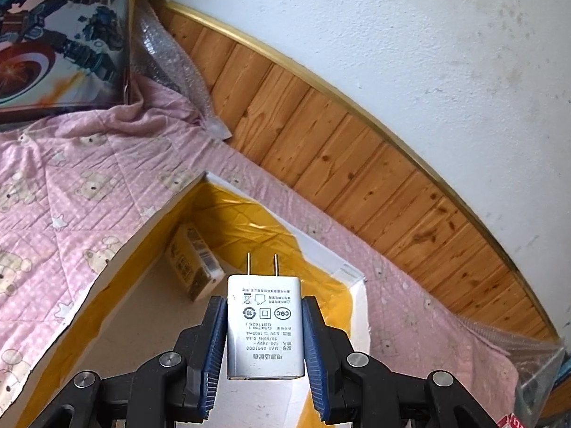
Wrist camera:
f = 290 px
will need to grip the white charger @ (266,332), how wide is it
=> About 2.9 centimetres
